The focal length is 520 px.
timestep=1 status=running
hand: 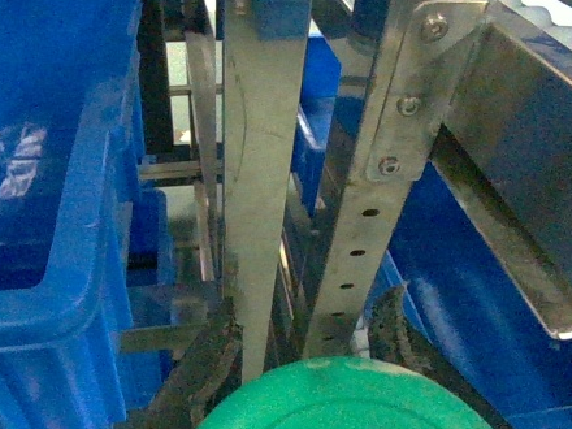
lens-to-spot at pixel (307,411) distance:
6.9 cm
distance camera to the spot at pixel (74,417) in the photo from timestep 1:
23.5 cm
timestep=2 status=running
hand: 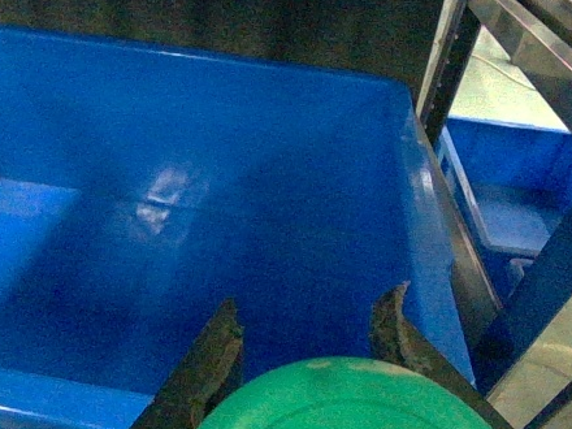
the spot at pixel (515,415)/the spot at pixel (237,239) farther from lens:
the spot at pixel (237,239)
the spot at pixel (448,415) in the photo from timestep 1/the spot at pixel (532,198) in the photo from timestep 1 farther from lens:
the spot at pixel (532,198) in the photo from timestep 1
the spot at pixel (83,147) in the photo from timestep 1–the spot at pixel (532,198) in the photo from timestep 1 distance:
20.9 cm
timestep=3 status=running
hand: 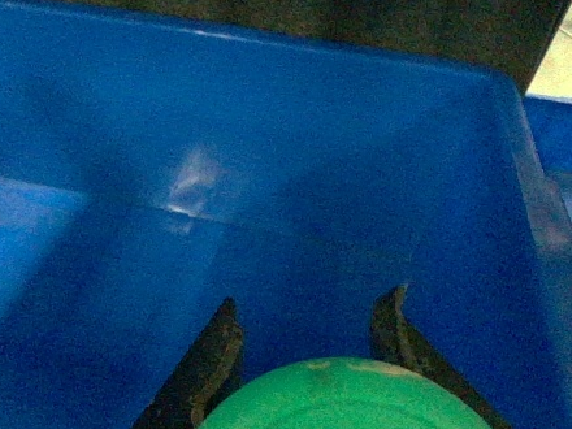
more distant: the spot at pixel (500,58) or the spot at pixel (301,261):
the spot at pixel (301,261)
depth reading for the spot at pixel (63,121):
39.5 cm
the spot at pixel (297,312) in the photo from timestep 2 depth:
43.9 cm
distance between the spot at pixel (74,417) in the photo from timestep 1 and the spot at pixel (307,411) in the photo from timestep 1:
20.3 cm
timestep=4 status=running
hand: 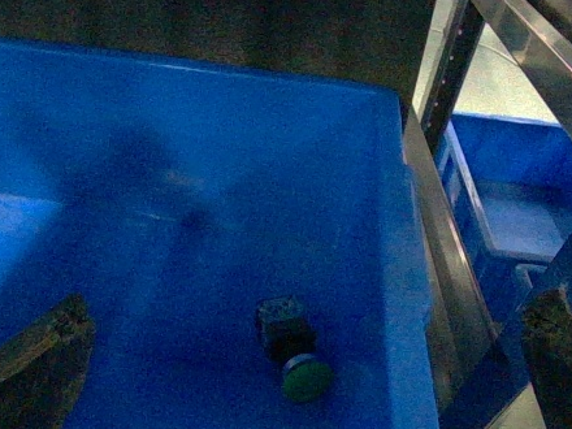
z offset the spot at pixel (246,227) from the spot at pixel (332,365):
12.0 cm
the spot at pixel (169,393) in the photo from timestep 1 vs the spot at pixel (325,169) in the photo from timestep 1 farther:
the spot at pixel (325,169) in the photo from timestep 1
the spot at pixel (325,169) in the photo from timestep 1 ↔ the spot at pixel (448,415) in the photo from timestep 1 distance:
30.7 cm
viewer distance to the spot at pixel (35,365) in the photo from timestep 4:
8.0 cm
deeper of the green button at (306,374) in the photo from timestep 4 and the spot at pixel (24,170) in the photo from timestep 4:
the spot at pixel (24,170) in the photo from timestep 4
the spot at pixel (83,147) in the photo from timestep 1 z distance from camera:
24.4 cm
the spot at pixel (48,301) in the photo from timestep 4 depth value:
42.6 cm
